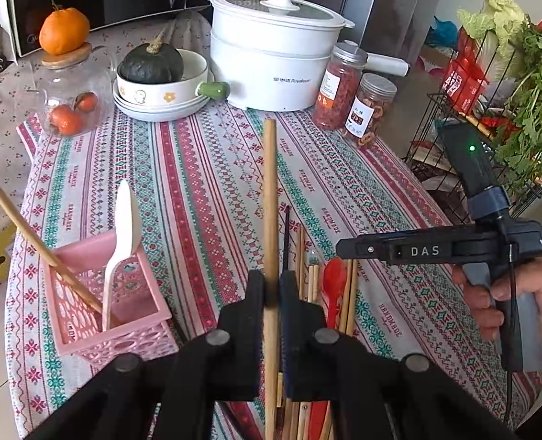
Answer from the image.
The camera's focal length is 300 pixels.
I'd like to know the distance between pixel (188, 297) and pixel (200, 436). I need it in mm. A rough figure will do.
229 mm
Does the camera see pixel (200, 436) at a greater distance than pixel (317, 60)?
No
How far is pixel (105, 339) from me, looking through this camera in mm? A rough figure will do.
139 mm
Depth of pixel (226, 242) from the viewer in mm? A rough figure will do.
310 mm
Work out how far pixel (240, 379) is from the camera's viewpoint. I need it in mm. A rough figure will do.
66 mm
